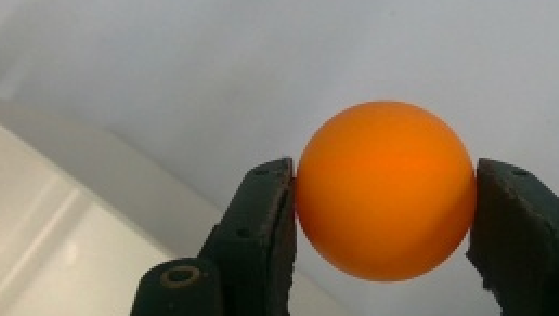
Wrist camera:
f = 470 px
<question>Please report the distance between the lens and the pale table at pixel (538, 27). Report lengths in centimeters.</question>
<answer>About 29.6 centimeters.</answer>
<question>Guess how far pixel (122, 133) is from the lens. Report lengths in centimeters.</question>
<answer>34.5 centimeters or so.</answer>
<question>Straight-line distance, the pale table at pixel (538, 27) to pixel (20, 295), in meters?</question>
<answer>I'd say 0.385 meters.</answer>
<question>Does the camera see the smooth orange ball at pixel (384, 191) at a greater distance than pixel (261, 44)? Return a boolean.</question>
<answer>false</answer>
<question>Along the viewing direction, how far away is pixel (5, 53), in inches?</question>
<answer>About 14.4 inches from the camera.</answer>
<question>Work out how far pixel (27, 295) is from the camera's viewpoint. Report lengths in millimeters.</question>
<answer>Somewhere near 328 millimeters.</answer>
